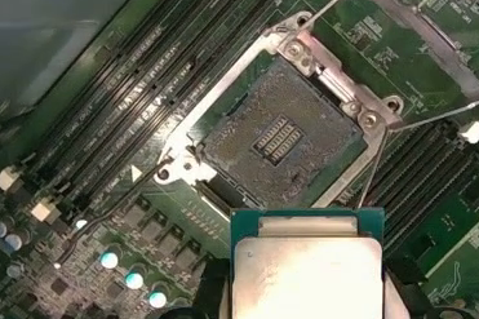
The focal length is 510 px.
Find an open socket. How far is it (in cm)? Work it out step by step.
Position in the image: (275, 136)
Endpoints: (218, 82), (328, 187)
Span in pixels = √((328 − 218)² + (187 − 82)²) = 152 px
Physical span ≈ 7.0 cm
Depth = focal length × physical span / span in pixels = 510 × 7.0 / 152 = 23.5 cm
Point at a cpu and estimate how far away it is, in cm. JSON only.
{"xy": [305, 297], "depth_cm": 14.7}
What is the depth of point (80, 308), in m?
0.244
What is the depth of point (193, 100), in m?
0.231
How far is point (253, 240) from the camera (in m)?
0.146
